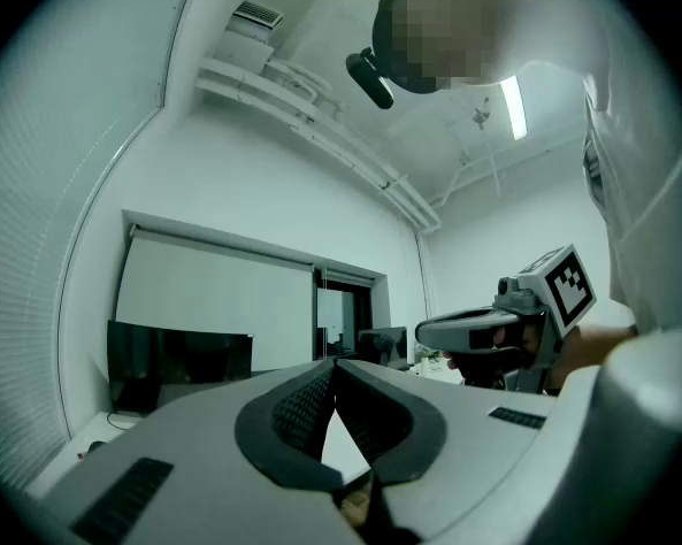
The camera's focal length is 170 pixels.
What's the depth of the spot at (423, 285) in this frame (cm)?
I'd say 269.4cm.
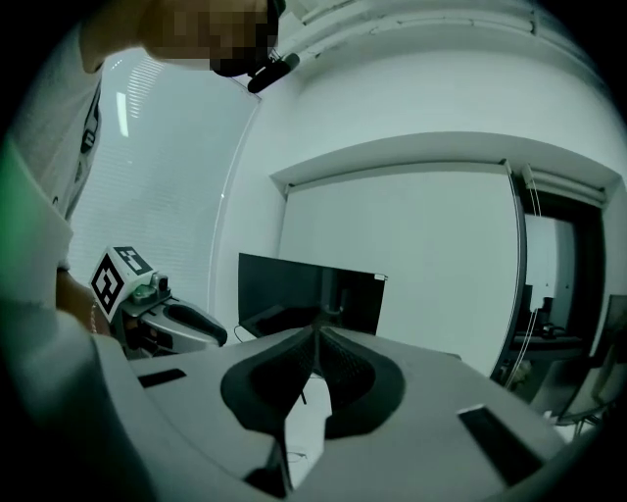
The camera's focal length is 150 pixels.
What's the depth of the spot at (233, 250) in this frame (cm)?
I'd say 77.5cm.
